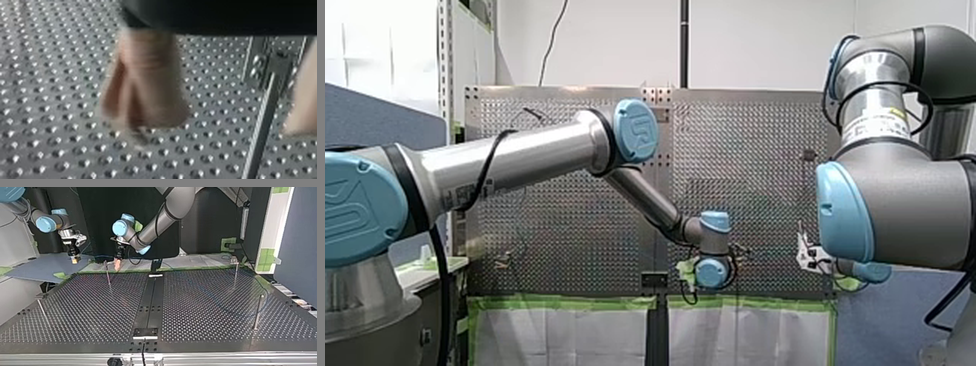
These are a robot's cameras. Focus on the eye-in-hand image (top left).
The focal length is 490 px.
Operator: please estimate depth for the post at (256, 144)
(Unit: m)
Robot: roughly 0.250 m
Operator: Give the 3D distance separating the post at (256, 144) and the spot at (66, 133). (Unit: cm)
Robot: roughly 16.1 cm
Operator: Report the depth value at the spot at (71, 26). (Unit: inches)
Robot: roughly 20.5 in
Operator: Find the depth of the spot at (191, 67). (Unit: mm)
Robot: roughly 474 mm
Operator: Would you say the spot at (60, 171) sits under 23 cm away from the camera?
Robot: nope
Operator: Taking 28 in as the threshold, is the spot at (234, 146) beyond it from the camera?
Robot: nope
